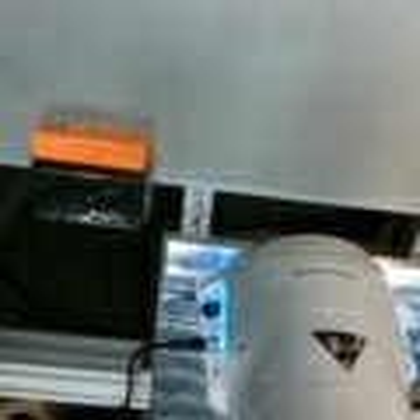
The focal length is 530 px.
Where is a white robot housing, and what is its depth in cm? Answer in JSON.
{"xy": [309, 341], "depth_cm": 34.6}
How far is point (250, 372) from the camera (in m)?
0.358
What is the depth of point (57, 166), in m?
0.274
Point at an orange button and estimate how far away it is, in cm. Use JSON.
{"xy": [89, 145], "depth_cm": 27.1}
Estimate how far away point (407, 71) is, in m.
0.263
